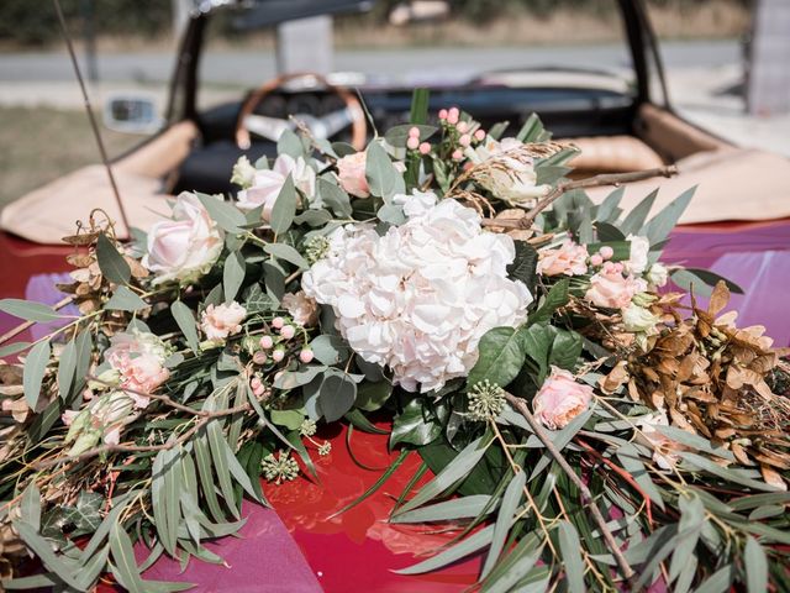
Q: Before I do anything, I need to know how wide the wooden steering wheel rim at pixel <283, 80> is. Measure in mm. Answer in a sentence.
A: The wooden steering wheel rim at pixel <283, 80> is roughly 383 mm across.
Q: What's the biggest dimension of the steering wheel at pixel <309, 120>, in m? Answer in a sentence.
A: The longest visible dimension of the steering wheel at pixel <309, 120> is 0.397 m.
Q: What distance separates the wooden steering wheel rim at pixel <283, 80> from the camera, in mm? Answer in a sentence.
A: Relative to the camera, the wooden steering wheel rim at pixel <283, 80> sits at a depth of 3649 mm.
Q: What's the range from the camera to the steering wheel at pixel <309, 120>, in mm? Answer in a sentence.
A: From the lens, the steering wheel at pixel <309, 120> is about 3481 mm away.
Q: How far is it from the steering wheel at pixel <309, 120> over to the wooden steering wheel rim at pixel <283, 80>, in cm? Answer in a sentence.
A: The distance separating the steering wheel at pixel <309, 120> and the wooden steering wheel rim at pixel <283, 80> is roughly 24.9 cm.
